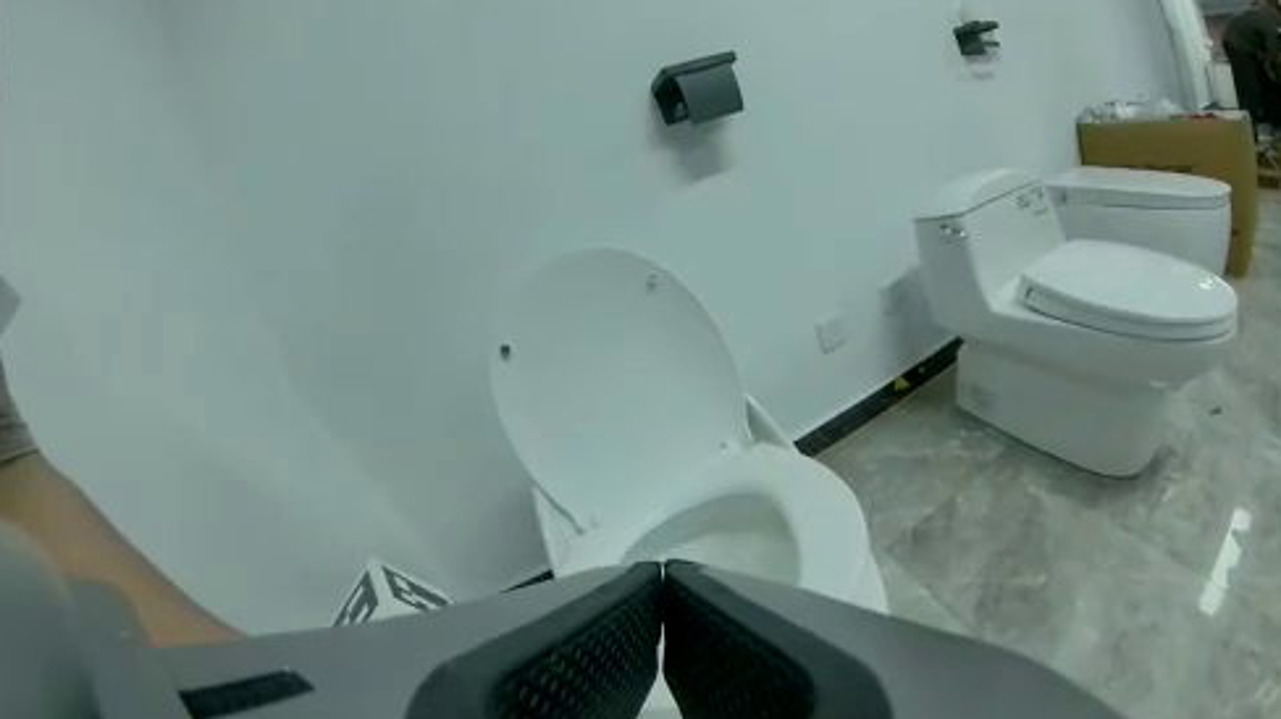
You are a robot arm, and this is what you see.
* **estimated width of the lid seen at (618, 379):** 36 cm.
